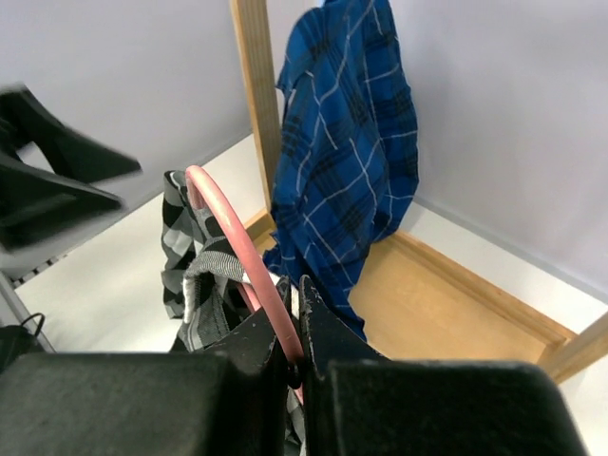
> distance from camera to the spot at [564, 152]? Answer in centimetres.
58.2 cm.
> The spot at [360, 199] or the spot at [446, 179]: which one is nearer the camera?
The spot at [360, 199].
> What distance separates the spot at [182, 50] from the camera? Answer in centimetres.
81.9 cm.
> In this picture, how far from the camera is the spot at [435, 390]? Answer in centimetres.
3.2 cm.
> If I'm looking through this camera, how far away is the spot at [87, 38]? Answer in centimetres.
67.0 cm.
